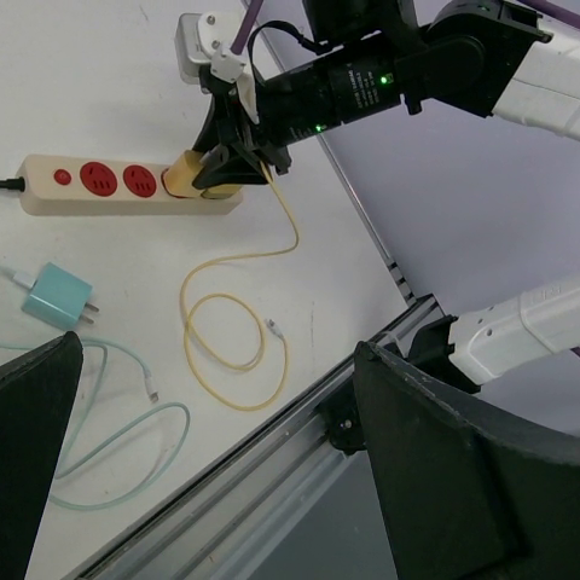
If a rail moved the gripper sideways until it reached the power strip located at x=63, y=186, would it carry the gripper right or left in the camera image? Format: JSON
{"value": "left"}

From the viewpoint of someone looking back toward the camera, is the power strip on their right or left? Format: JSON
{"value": "right"}

